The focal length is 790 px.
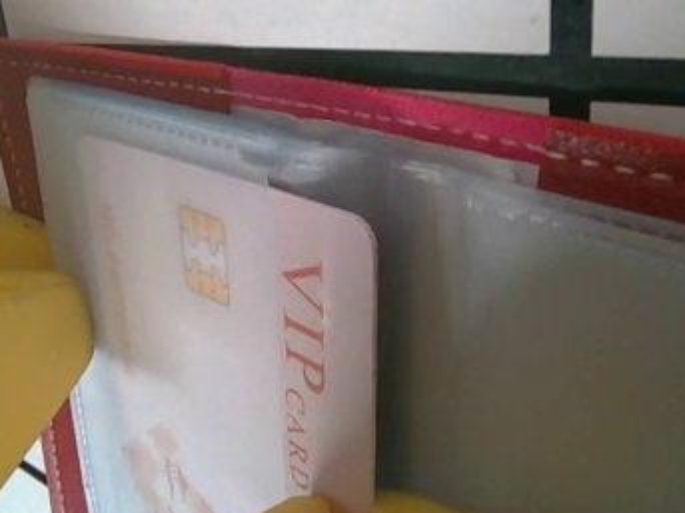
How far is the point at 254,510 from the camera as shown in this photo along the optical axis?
0.343 ft

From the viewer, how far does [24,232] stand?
128 millimetres

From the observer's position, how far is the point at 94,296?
11.9 cm

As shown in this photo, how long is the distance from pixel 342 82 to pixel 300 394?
3.5cm

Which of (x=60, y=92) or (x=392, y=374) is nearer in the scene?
(x=392, y=374)

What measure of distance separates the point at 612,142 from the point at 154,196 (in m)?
0.058

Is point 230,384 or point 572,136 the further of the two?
point 230,384

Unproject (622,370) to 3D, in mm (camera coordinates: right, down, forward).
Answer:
(25, 10, 70)

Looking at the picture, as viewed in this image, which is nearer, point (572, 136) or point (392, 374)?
point (572, 136)

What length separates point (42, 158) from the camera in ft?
0.387

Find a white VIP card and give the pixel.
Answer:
[276, 340]

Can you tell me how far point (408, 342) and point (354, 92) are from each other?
1.06 inches

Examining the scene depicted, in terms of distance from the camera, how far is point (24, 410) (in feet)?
0.363

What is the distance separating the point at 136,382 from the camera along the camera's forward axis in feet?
0.386

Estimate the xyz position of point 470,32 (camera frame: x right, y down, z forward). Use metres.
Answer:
(0.012, -0.021, 0.075)

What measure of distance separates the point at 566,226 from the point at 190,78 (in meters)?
0.050

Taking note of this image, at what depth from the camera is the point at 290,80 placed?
86 millimetres

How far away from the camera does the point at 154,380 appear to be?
114 mm
